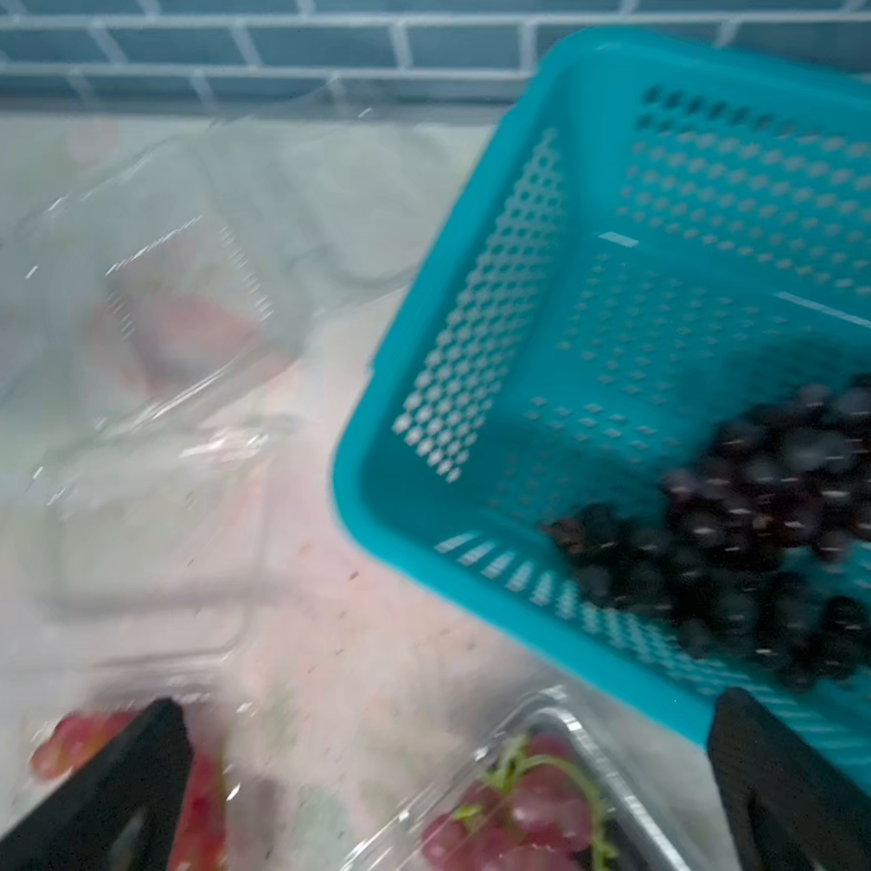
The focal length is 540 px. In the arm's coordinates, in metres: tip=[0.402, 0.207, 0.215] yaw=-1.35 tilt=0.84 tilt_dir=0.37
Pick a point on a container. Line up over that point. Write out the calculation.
Container: at (659, 839)
Where the gripper would land: (493, 655)
Error right in the picture: about 0.074 m
Error up in the picture: about -0.072 m
Picture right, in the arm's axes = (cos(yaw), sin(yaw)) = (cos(-1.35), sin(-1.35)) = (0.219, -0.976)
Picture up, in the arm's axes = (-sin(yaw), cos(yaw)) = (0.976, 0.219)
Move = error right * picture right + error up * picture up = 0.074 * (0.219, -0.976) + (-0.072) * (0.976, 0.219) = (-0.054, -0.088) m
Goal = tip + move = (0.402, 0.207) + (-0.054, -0.088) = (0.348, 0.119) m
Length of the move = sqrt((-0.054)^2 + (-0.088)^2) = 0.103 m
Lined up before moving (within 0.02 m)? 0.103 >= 0.02, so no
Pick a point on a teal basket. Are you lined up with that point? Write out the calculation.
Teal basket: at (728, 228)
Where the gripper would land: (493, 655)
Error right in the picture: about 0.142 m
Error up in the picture: about 0.213 m
Picture right, in the arm's axes = (cos(yaw), sin(yaw)) = (cos(-1.35), sin(-1.35)) = (0.219, -0.976)
Picture up, in the arm's axes = (-sin(yaw), cos(yaw)) = (0.976, 0.219)
Move = error right * picture right + error up * picture up = 0.142 * (0.219, -0.976) + 0.213 * (0.976, 0.219) = (0.239, -0.092) m
Goal = tip + move = (0.402, 0.207) + (0.239, -0.092) = (0.641, 0.115) m
Length of the move = sqrt(0.239^2 + (-0.092)^2) = 0.256 m
Lined up (within 0.02 m)? 0.256 >= 0.02, so no
